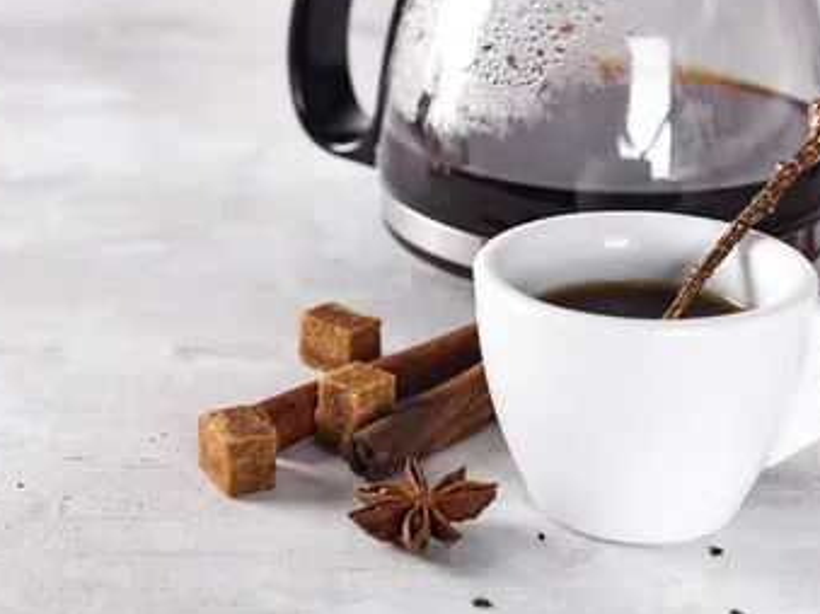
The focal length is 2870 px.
[INFO] the star anise size along longest axis: 0.037 m
[INFO] estimated 3D distance, the star anise at <422, 508> to the white ceramic cup at <663, 378>: 0.074 m
[INFO] straight-line distance the brown sugar cube at <351, 402> to the glass coffee pot at <569, 44>: 0.152 m
[INFO] the cinnamon stick at <397, 363> width, estimated: 0.014 m
[INFO] the white ceramic cup depth: 0.716 m
